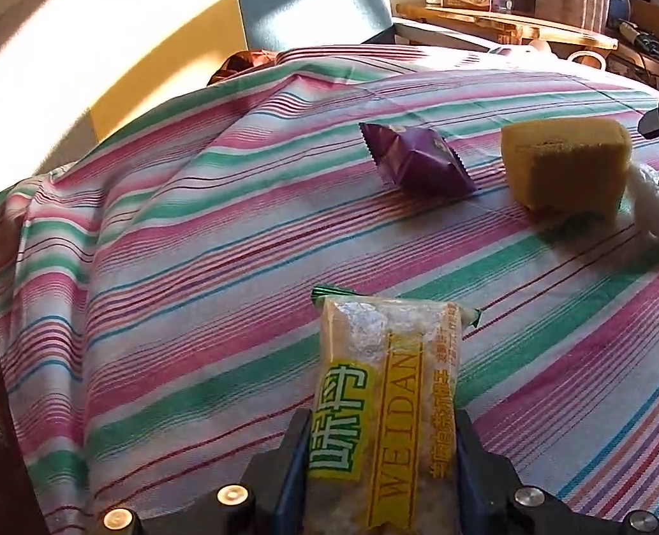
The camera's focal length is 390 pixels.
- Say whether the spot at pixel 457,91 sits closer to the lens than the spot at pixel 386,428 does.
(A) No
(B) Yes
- (A)
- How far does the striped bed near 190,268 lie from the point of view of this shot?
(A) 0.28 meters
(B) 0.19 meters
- (B)
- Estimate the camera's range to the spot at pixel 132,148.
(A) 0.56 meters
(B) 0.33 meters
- (B)
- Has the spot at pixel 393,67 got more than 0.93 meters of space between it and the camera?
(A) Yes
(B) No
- (B)
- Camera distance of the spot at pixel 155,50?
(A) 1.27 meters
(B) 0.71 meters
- (B)
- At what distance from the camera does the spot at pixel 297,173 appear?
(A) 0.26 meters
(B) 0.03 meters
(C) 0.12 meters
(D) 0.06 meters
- (A)
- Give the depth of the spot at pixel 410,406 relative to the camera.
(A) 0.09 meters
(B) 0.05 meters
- (A)
